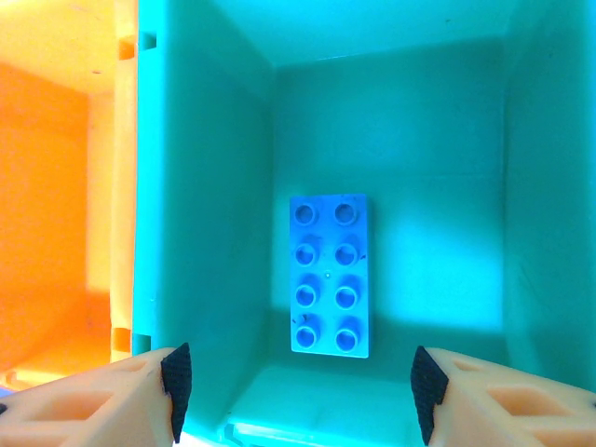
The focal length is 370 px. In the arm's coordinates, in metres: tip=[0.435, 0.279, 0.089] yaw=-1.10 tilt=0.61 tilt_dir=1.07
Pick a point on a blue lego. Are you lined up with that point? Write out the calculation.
Blue lego: at (330, 325)
Going straight down, the gripper lands at: (346, 325)
Error right in the picture ≈ -0.007 m
Error up in the picture ≈ 0.000 m
Picture right, in the arm's axes = (cos(yaw), sin(yaw)) = (cos(-1.10), sin(-1.10)) = (0.454, -0.891)
Picture up, in the arm's axes = (-sin(yaw), cos(yaw)) = (0.891, 0.454)
Move = error right * picture right + error up * picture up = -0.007 * (0.454, -0.891) + 0.000 * (0.891, 0.454) = (-0.003, 0.006) m
Goal = tip + move = (0.435, 0.279) + (-0.003, 0.006) = (0.432, 0.285) m
Length of the move = sqrt((-0.003)^2 + 0.006^2) = 0.007 m
Lined up (within 0.02 m)? 0.007 < 0.02, so yes
